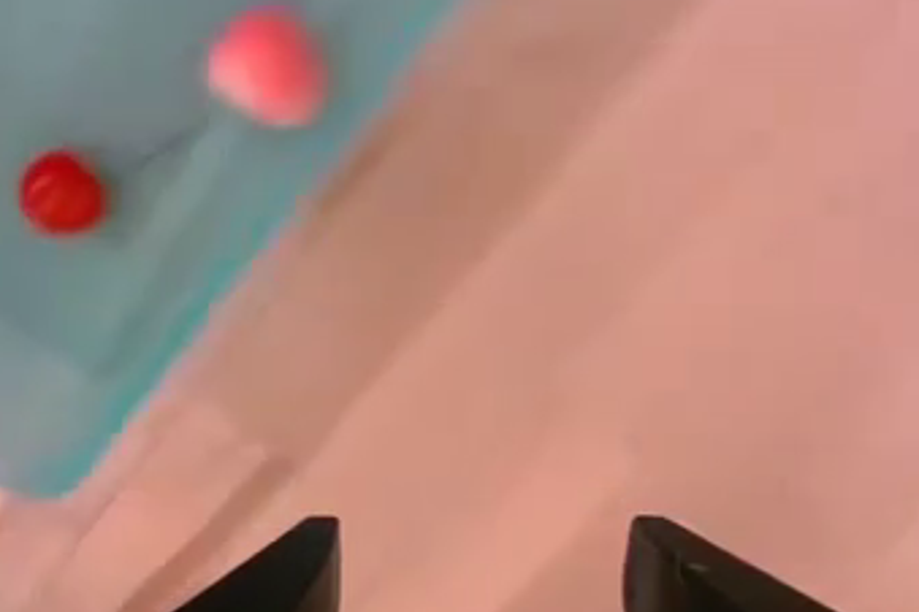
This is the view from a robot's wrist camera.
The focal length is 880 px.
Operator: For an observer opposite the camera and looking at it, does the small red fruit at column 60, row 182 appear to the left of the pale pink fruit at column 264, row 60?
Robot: no
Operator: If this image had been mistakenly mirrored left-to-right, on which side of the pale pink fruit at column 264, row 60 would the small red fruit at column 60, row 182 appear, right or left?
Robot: right
